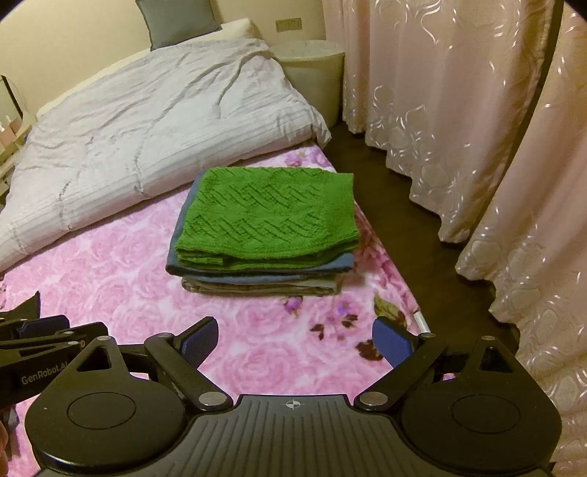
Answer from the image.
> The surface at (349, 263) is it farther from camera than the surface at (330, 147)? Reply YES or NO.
NO
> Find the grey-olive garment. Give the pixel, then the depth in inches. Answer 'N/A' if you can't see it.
(257, 286), 19 in
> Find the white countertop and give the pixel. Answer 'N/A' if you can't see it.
N/A
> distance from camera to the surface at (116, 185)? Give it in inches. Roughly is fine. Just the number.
25
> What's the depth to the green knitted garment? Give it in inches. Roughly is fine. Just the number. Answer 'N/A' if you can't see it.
18
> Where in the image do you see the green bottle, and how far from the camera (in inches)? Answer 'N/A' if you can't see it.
N/A
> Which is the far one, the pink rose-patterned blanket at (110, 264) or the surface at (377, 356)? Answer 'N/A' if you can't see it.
pink rose-patterned blanket at (110, 264)
